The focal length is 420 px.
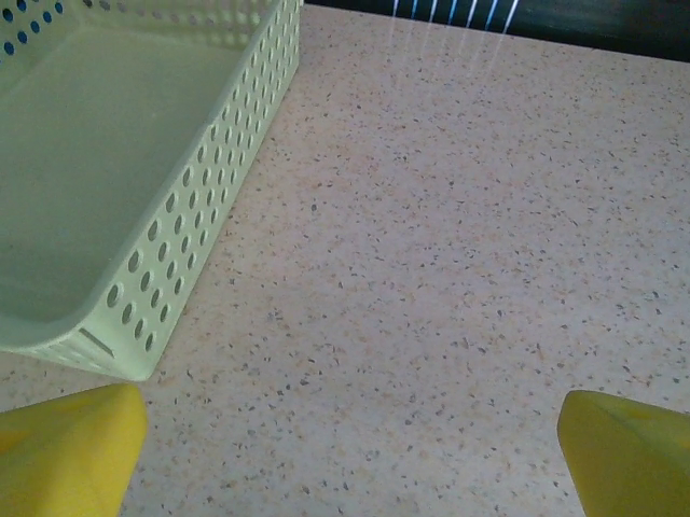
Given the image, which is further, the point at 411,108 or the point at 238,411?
the point at 411,108

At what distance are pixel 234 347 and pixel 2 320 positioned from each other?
0.102 m

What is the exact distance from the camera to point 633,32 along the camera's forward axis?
1.302 ft

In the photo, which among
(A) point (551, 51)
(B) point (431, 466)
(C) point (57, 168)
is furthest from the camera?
(A) point (551, 51)

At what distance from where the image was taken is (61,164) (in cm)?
26.6

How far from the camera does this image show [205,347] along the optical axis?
0.210 meters

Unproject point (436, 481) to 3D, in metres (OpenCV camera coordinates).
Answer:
(0.040, 0.099, 0.184)

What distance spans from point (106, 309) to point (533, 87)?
356 mm

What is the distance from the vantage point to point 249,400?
0.650 feet

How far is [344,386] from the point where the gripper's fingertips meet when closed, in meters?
0.115

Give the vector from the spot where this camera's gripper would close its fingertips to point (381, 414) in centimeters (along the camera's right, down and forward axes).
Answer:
(1.6, 4.0, 10.6)

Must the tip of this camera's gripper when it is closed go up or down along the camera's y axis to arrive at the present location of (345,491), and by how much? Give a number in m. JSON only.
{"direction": "down", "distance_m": 0.067}

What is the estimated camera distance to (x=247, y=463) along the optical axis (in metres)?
0.183

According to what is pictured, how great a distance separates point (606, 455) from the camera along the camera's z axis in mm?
77

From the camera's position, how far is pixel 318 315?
0.224m

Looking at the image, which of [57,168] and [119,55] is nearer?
[57,168]

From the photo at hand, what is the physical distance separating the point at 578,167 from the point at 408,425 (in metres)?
0.226

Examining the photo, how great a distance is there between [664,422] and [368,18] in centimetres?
40.9

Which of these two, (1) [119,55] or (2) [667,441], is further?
(1) [119,55]

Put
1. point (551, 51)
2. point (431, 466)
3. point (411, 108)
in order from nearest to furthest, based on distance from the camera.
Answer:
point (431, 466) → point (411, 108) → point (551, 51)

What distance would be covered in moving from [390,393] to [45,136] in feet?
0.908

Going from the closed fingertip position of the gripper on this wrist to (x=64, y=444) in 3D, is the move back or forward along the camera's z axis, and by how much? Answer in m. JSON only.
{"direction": "back", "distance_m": 0.024}

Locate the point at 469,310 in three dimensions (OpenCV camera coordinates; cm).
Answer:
(6.9, 2.9, 23.2)

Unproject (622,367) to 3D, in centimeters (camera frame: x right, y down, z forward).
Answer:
(14.7, 5.8, 21.9)

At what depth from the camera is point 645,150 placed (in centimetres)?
31.6

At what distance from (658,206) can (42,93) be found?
44.2cm

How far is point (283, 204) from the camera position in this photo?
0.264 meters
